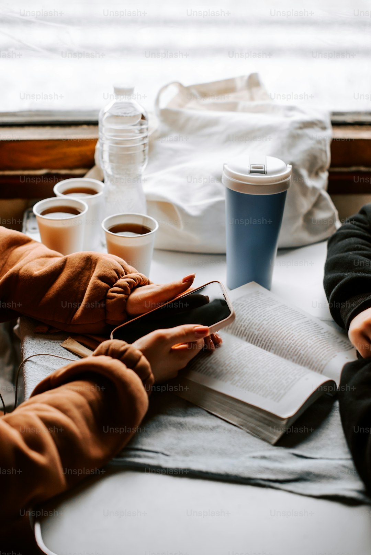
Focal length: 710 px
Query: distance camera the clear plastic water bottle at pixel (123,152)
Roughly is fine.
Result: Maybe 1061 mm.
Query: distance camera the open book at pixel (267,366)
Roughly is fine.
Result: Maybe 784 mm.
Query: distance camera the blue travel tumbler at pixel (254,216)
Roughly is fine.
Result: Maybe 904 mm.
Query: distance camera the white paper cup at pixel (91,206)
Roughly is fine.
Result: Maybe 1014 mm.
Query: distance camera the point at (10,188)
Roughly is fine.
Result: Maybe 1190 mm.
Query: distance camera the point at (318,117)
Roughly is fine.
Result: Maybe 1120 mm.
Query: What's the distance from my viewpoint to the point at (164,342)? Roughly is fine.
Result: Estimated at 762 mm.
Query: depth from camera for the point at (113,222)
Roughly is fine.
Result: I'd estimate 933 mm.
